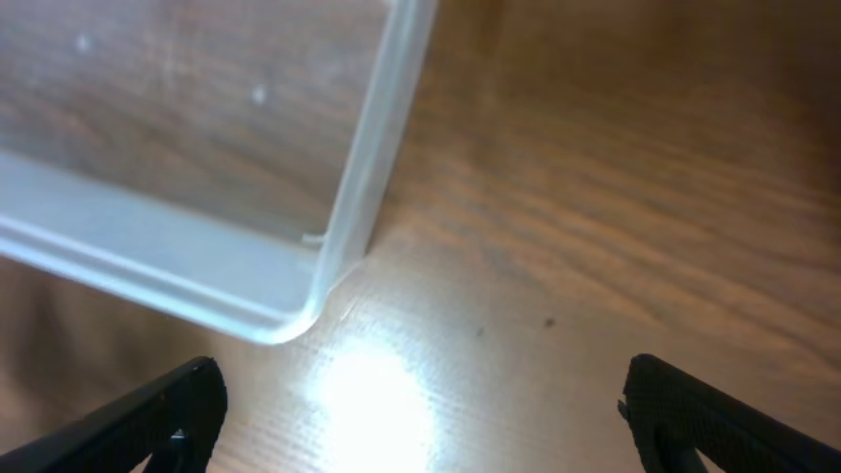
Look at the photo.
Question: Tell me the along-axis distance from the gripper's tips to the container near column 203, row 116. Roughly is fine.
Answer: About 18 centimetres

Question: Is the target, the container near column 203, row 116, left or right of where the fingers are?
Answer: Left

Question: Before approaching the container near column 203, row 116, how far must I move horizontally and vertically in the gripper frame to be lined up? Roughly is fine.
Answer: 13 centimetres to the left, 3 centimetres up

